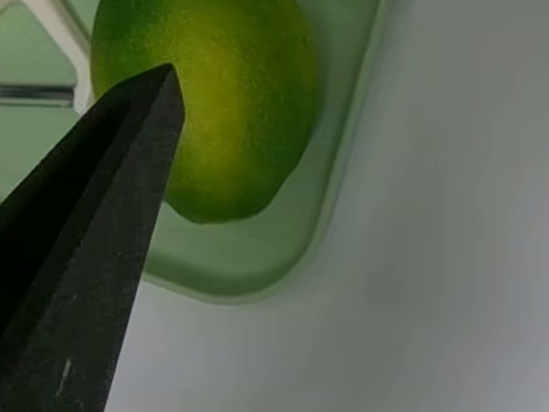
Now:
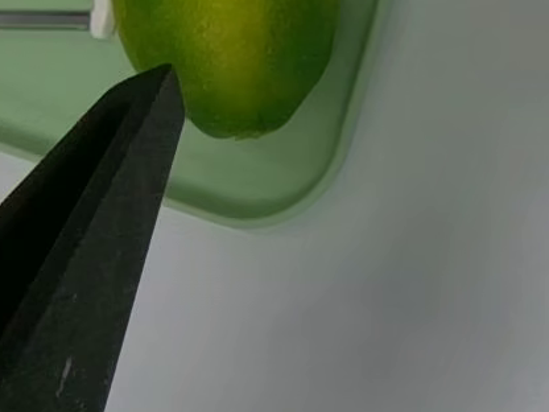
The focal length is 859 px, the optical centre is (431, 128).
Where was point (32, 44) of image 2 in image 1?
[17, 119]
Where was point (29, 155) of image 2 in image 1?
hidden
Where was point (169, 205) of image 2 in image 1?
[153, 281]
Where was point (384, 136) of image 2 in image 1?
[364, 213]
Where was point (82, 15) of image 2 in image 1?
[65, 91]
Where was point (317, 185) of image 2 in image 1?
[298, 262]
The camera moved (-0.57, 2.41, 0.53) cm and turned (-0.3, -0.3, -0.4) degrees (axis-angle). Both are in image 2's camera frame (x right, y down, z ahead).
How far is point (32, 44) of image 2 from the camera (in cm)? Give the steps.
Same point in image 1: (17, 119)
Lens distortion: small
Corrected for the turn = (17, 119) rotated by (0.3, 0.3, 0.4) degrees = (23, 112)
Disparity in y = 112 - 44 = 68 px
Pixels from centre = 112 - 128 = -16 px
Depth = (focal length * move down - pixels from centre * move ahead) / disparity = (859 * 2.41 - (-16) * 0.53) / 68 = (2070.19 - (-8.48)) / 68 = 2078.67 / 68 = 30.6 cm
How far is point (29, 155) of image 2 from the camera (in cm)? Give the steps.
Same point in image 1: hidden, so can't triangulate
Depth by eye ~ 30.0 cm
